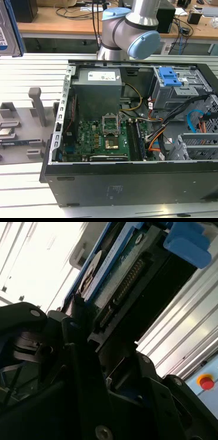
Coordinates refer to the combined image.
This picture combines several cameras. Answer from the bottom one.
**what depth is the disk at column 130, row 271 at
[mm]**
Approx. 116 millimetres

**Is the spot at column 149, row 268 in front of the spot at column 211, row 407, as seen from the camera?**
Yes

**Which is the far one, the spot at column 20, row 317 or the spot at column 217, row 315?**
The spot at column 217, row 315

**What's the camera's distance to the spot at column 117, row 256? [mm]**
Approx. 146 millimetres

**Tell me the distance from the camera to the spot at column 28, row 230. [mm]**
Approx. 422 millimetres

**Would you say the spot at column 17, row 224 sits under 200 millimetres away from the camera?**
No

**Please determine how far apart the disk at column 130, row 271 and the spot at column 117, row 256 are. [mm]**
Approx. 35 millimetres

